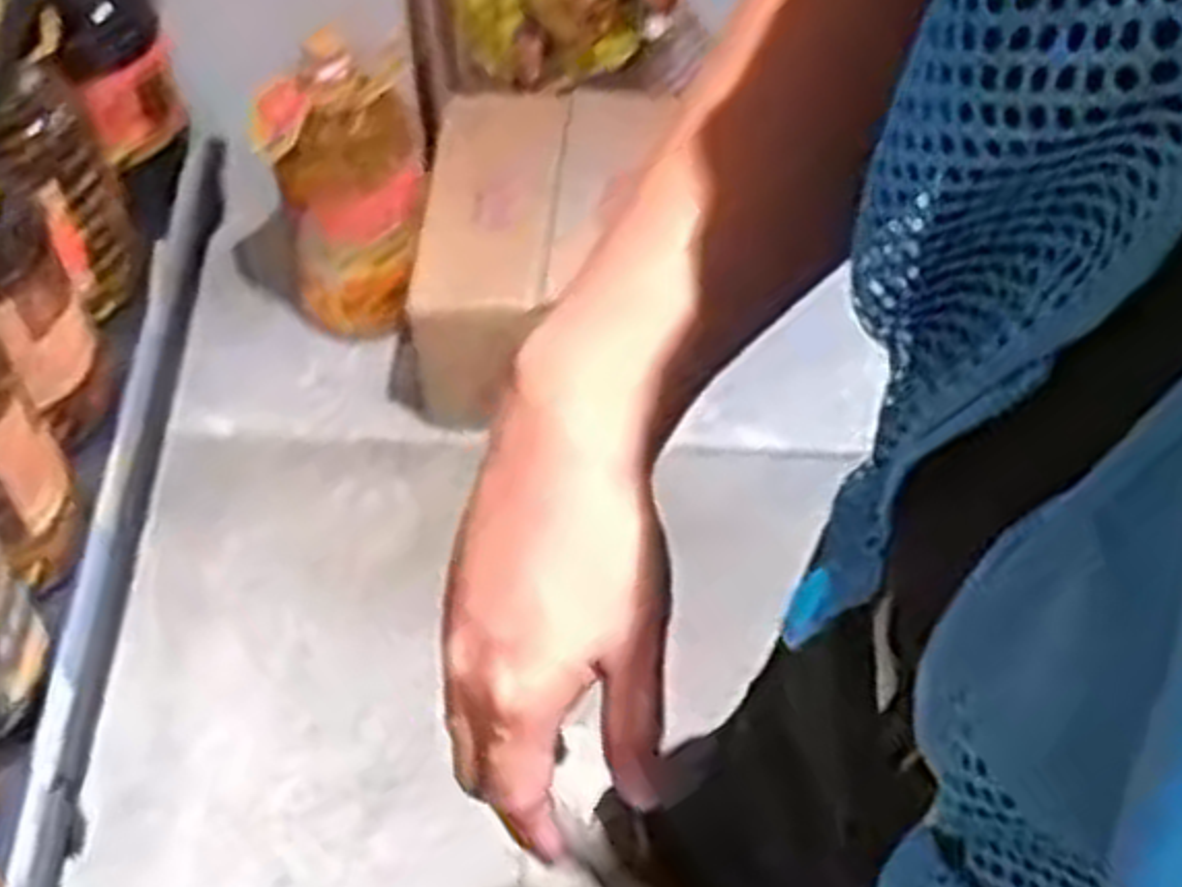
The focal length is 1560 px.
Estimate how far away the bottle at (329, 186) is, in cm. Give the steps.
Edge pixels: (313, 37), (385, 335)
Actual span ≈ 32.9 cm
Span in the image = √((385 - 313)² + (335 - 37)²) = 307 px
Distance from the camera = focal length × actual span / span in the image = 1560 × 32.9 / 307 = 167.2 cm
